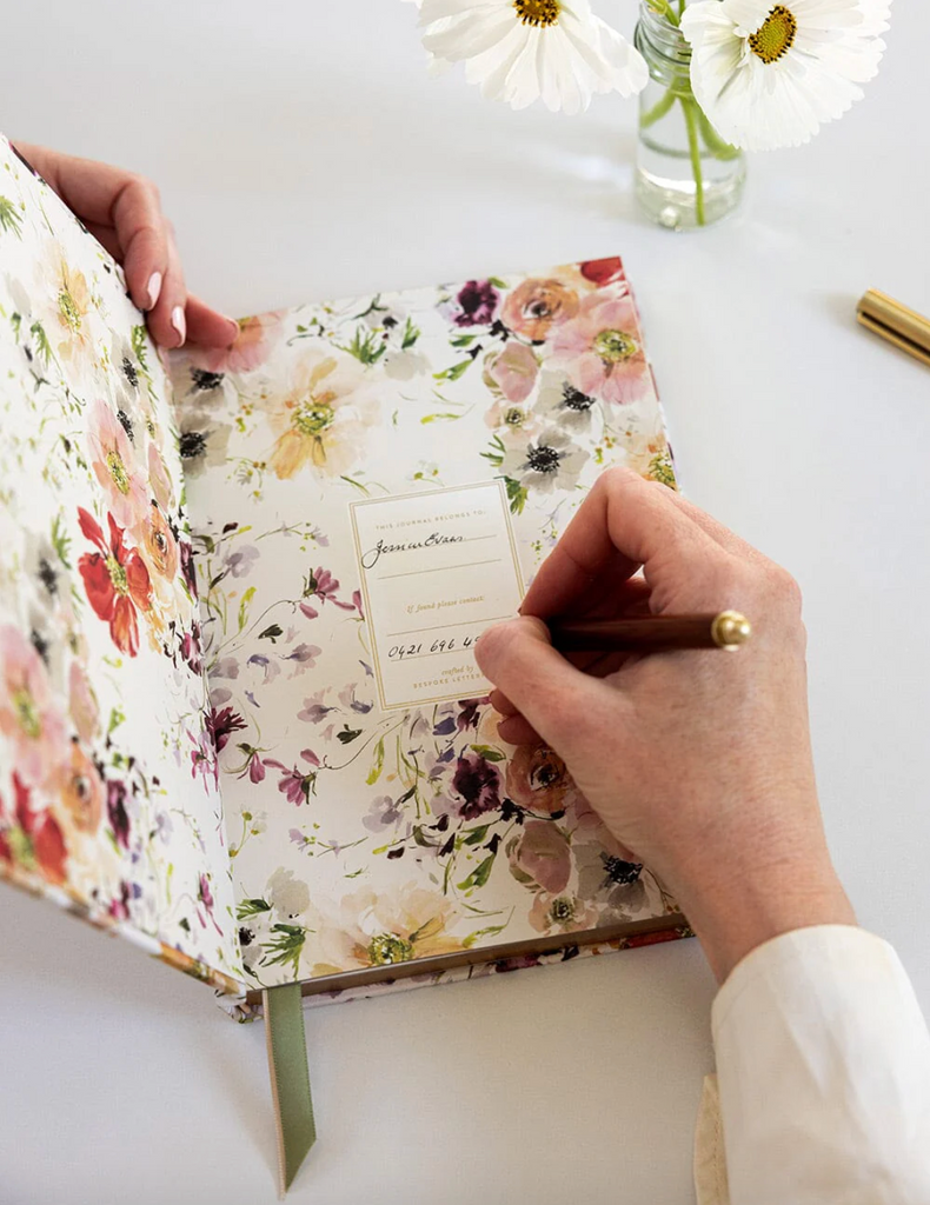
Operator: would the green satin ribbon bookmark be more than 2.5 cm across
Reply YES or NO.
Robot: NO
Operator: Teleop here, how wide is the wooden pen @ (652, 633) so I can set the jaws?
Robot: The estimated width of the wooden pen @ (652, 633) is 1.0 cm.
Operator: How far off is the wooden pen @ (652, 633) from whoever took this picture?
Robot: Along the camera's viewing axis, the wooden pen @ (652, 633) is 47.3 cm out.
